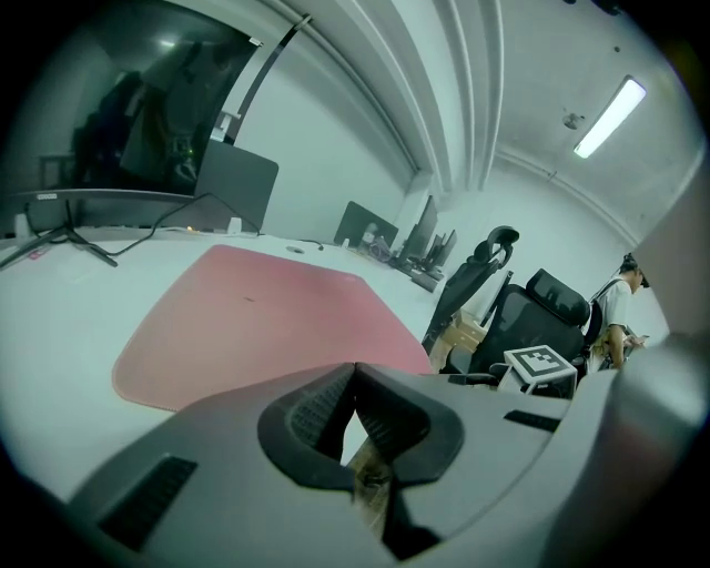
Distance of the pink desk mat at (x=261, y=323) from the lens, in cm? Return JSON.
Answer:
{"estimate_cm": 21.5}
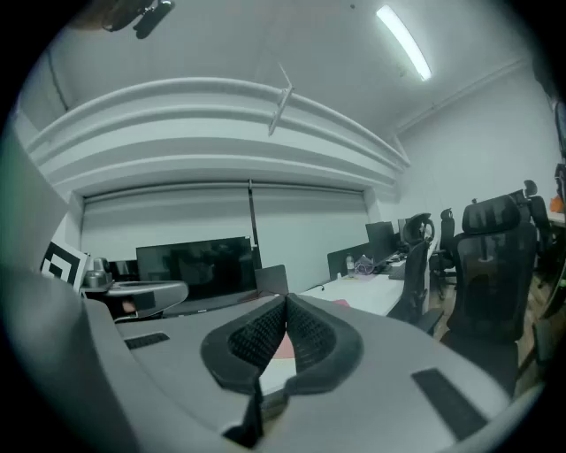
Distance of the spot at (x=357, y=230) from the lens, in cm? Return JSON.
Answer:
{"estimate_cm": 186.2}
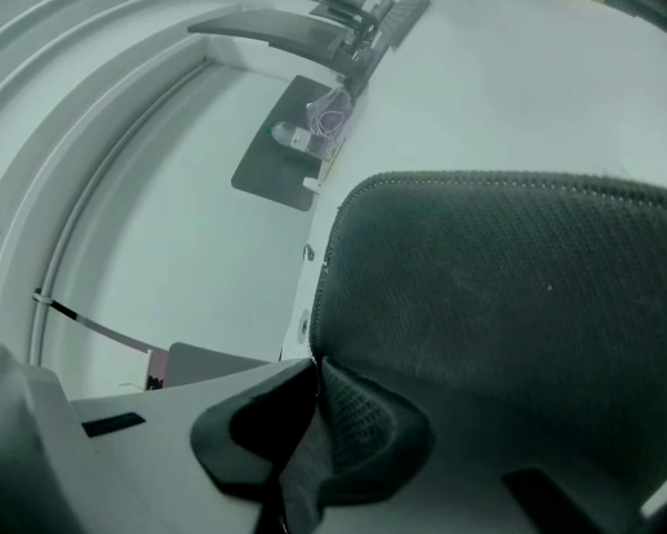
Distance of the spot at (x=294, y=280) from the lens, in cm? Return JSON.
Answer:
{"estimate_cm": 78.1}
